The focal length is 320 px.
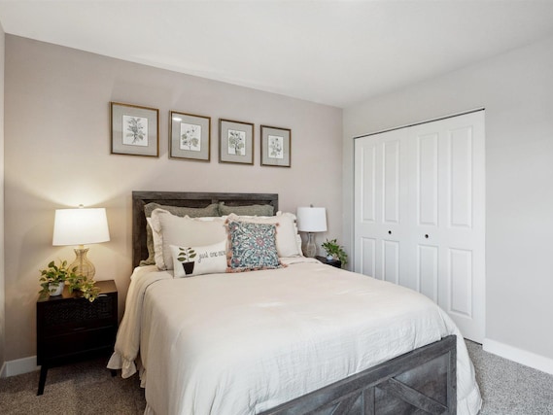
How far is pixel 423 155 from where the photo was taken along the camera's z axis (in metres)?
3.27

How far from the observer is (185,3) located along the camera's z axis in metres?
2.05

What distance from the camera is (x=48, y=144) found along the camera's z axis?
257cm

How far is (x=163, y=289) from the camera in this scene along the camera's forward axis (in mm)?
1974

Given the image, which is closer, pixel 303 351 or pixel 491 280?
pixel 303 351

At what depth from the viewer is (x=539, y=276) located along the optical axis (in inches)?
95.3

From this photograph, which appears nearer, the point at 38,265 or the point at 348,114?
the point at 38,265

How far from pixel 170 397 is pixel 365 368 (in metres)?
0.84

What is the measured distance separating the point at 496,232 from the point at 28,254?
3757mm

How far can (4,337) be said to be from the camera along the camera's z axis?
2.41 meters

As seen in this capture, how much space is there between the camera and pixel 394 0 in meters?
1.97

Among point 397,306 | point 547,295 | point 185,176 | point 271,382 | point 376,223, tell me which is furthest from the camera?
point 376,223

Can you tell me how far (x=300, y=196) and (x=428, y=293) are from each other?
172 centimetres

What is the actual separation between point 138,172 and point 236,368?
2.24 metres

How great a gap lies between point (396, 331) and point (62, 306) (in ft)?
6.96

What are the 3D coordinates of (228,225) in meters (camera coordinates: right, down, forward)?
(-0.38, 0.15, 2.63)

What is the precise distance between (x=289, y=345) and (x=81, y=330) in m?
1.72

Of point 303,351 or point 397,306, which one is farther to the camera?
point 397,306

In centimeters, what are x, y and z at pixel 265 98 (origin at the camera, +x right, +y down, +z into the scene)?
(-12, -121, 360)

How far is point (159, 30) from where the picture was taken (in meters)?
2.38

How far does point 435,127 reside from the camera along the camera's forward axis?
3.16 m

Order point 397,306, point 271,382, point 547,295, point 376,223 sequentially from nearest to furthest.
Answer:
1. point 271,382
2. point 397,306
3. point 547,295
4. point 376,223

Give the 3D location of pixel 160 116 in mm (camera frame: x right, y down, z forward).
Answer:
(-1069, -847, 3017)
